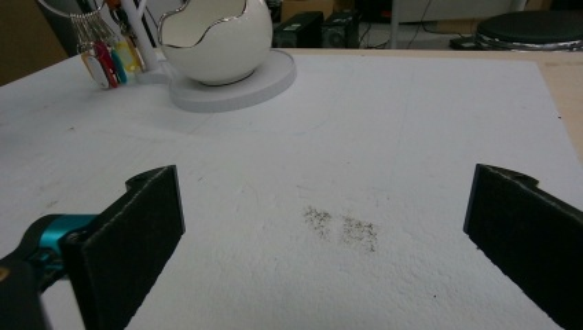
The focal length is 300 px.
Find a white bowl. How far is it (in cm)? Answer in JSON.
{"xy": [215, 33], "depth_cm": 30.0}
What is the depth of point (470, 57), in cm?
39.1
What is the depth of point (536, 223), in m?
0.068
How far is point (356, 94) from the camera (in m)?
0.329
